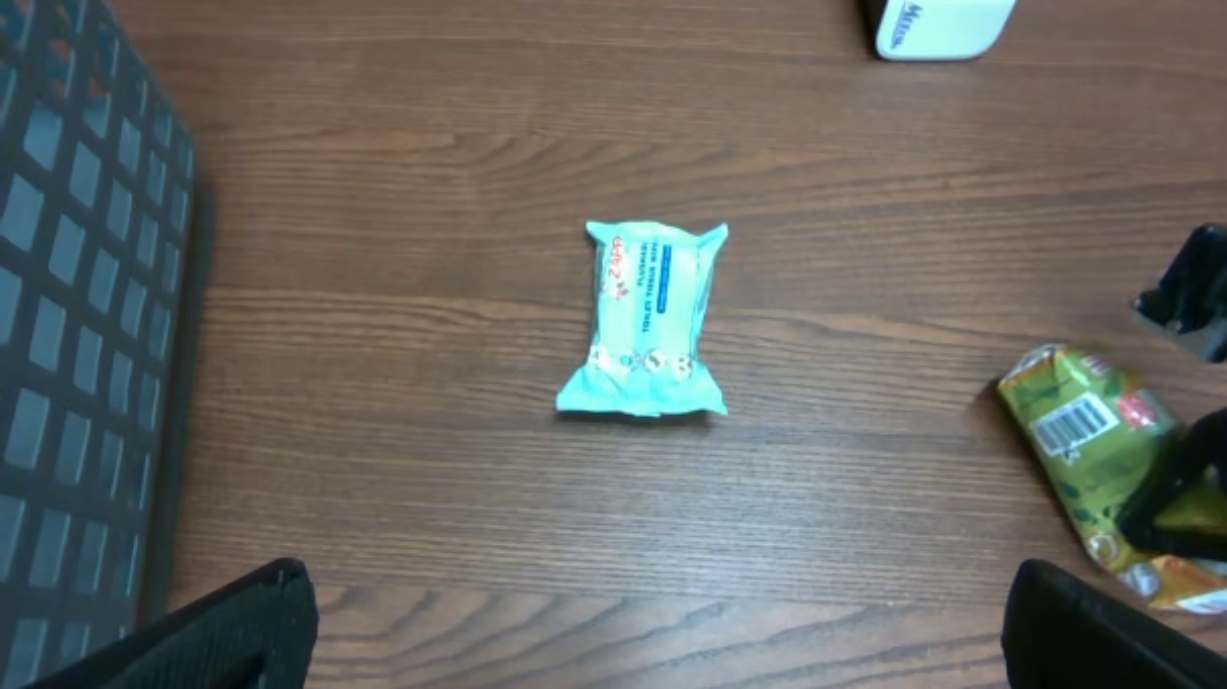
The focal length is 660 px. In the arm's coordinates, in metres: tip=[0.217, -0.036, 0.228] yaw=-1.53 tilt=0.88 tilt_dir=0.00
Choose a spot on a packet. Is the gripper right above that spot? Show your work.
Packet: pixel (643, 376)
Going straight down, the gripper lands at: (614, 641)
Offset right in the picture ≈ 0.010 m
Offset up in the picture ≈ 0.126 m
Picture right, in the arm's axes = (cos(yaw), sin(yaw)) = (cos(-1.53), sin(-1.53)) = (0.041, -0.999)
Picture up, in the arm's axes = (-sin(yaw), cos(yaw)) = (0.999, 0.041)
Move = offset right × picture right + offset up × picture up = 0.010 × (0.041, -0.999) + 0.126 × (0.999, 0.041) = (0.126, -0.005) m
Goal = tip + move = (0.217, -0.036) + (0.126, -0.005) = (0.343, -0.041) m
Distance to move = √(0.126² + (-0.005)²) = 0.126 m
Lined up (within 0.02 m)? 0.126 ≥ 0.02, so no
